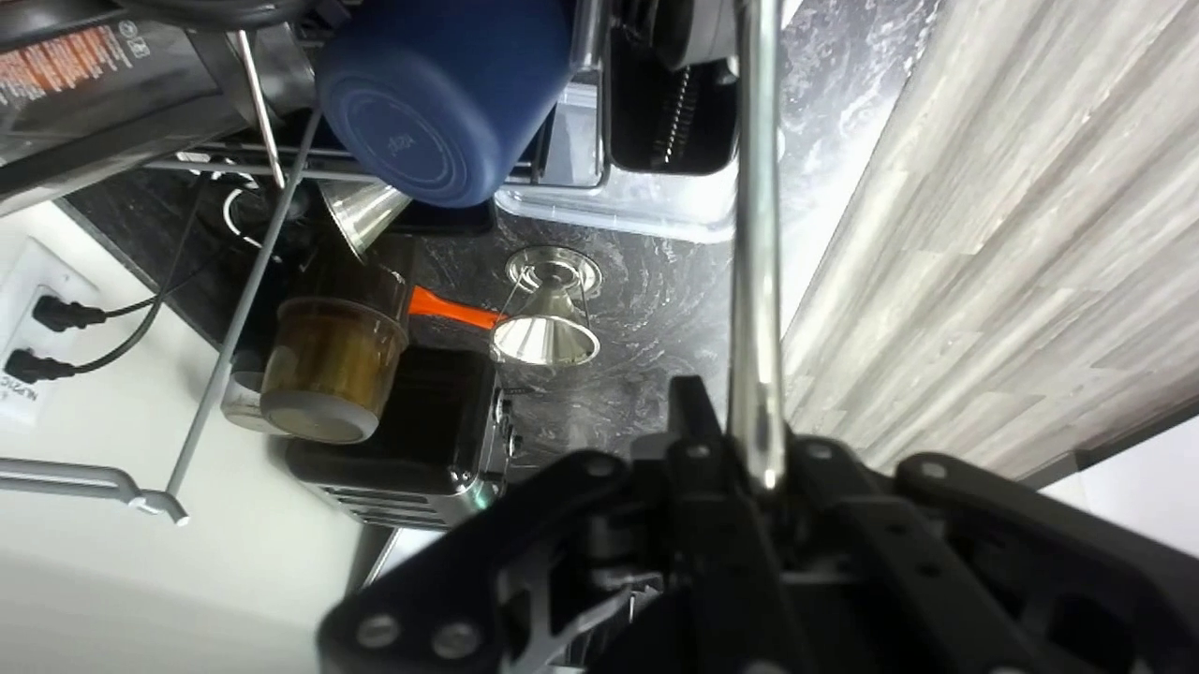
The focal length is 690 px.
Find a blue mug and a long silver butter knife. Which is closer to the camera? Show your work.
Blue mug: at (440, 104), depth ~ 26.4 cm
Long silver butter knife: at (759, 235), depth ~ 14.5 cm
Compare the depths: 14.5 < 26.4
Closer to the camera: long silver butter knife
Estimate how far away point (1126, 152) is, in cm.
164.3
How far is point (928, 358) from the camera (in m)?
2.71
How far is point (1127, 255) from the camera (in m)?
2.00
